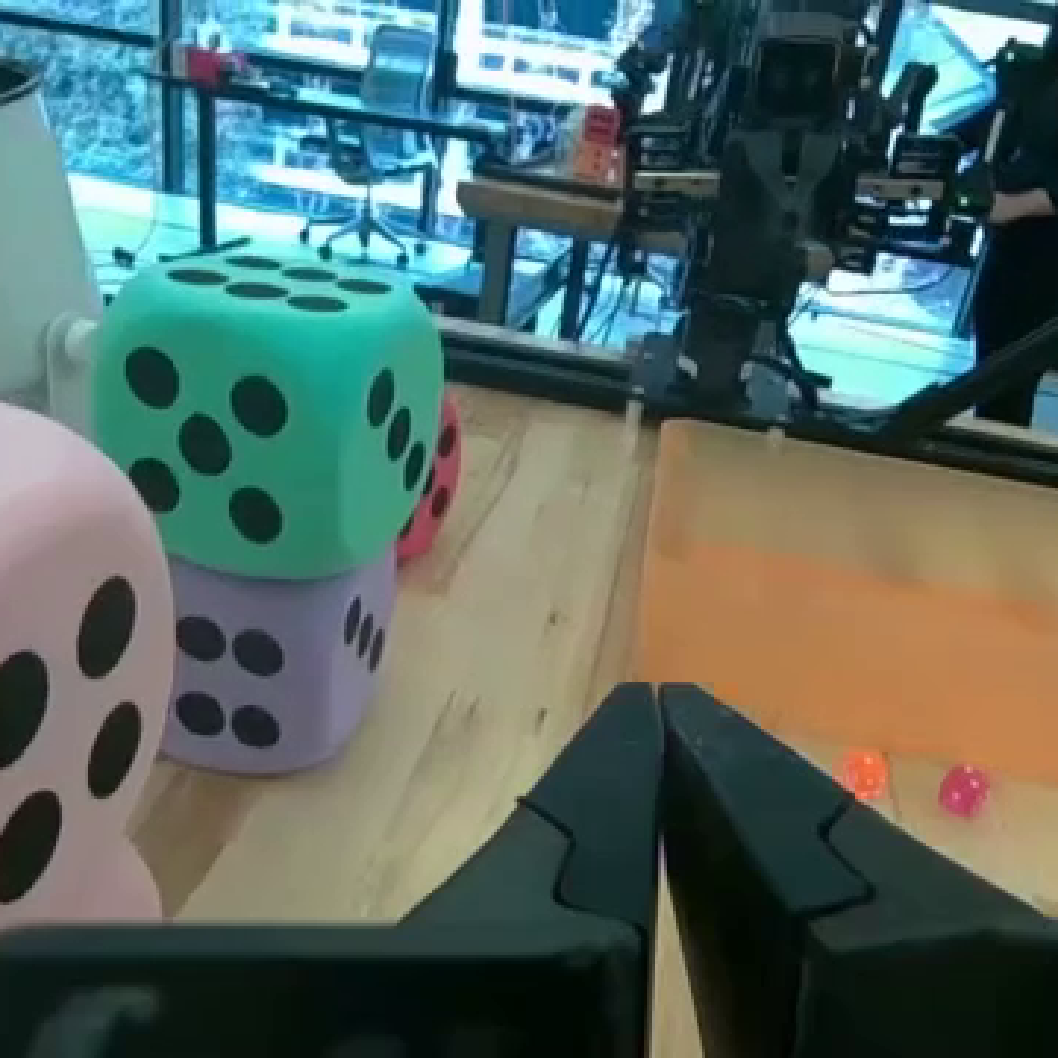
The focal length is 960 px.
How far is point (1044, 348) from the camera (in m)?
0.67
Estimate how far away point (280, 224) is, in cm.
453.1
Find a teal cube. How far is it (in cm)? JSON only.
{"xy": [268, 354], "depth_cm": 24.9}
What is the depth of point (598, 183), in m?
2.09
